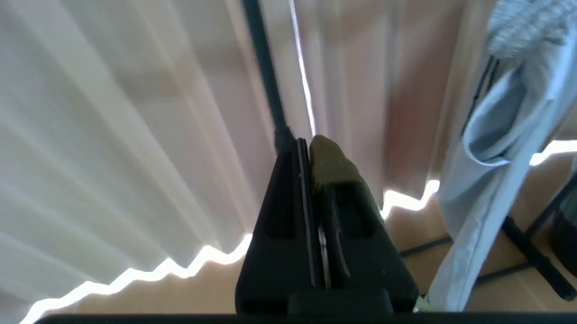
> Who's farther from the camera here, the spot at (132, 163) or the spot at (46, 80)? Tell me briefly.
Probably the spot at (132, 163).
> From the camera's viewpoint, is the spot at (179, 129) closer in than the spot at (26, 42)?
nope
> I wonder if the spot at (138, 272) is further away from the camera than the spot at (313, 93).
yep
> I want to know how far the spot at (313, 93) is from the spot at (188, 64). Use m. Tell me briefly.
I get 0.300 m.
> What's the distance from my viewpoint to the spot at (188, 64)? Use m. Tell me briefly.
0.619 m.
